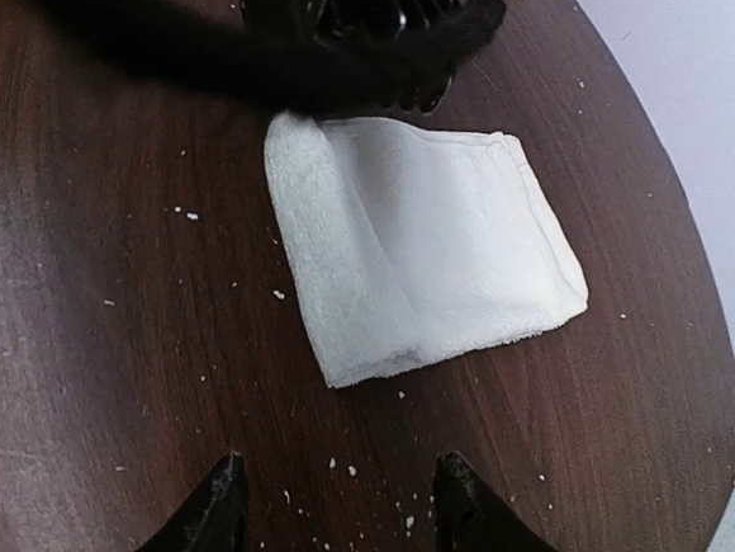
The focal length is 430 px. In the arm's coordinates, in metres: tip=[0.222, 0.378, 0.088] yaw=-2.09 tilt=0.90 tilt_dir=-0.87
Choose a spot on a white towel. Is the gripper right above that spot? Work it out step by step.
White towel: at (428, 253)
Going straight down, the gripper lands at: (266, 454)
Gap right in the picture ≈ 0.076 m
Gap up in the picture ≈ 0.094 m
Picture right, in the arm's axes = (cos(yaw), sin(yaw)) = (cos(-2.09), sin(-2.09)) = (-0.496, -0.868)
Picture up, in the arm's axes = (-sin(yaw), cos(yaw)) = (0.868, -0.496)
Move = gap right × picture right + gap up × picture up = 0.076 × (-0.496, -0.868) + 0.094 × (0.868, -0.496) = (0.044, -0.113) m
Goal = tip + move = (0.222, 0.378) + (0.044, -0.113) = (0.266, 0.265) m
Distance to move = √(0.044² + (-0.113)²) = 0.121 m
Lined up (within 0.02 m)? 0.121 ≥ 0.02, so no
